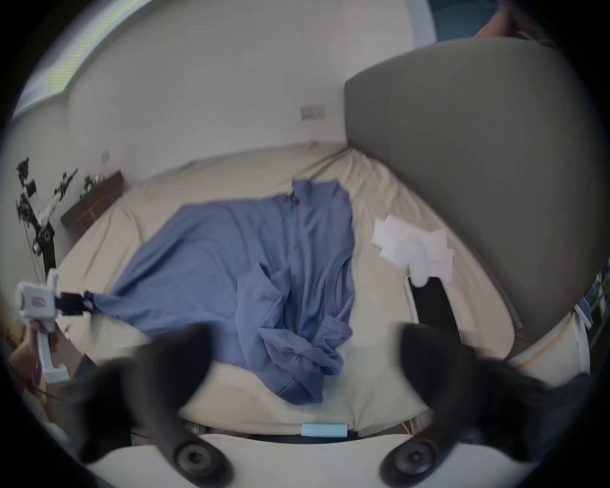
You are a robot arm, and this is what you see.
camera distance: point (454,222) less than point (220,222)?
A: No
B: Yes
B: Yes
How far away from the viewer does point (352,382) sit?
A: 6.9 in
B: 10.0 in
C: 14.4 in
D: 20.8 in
A: 6.9 in
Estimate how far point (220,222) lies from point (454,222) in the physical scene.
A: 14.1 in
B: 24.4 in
B: 24.4 in
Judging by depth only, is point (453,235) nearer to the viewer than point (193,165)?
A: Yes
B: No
A: Yes
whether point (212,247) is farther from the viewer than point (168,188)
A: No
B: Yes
A: No
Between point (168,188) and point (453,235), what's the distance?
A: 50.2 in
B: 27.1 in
A: 50.2 in
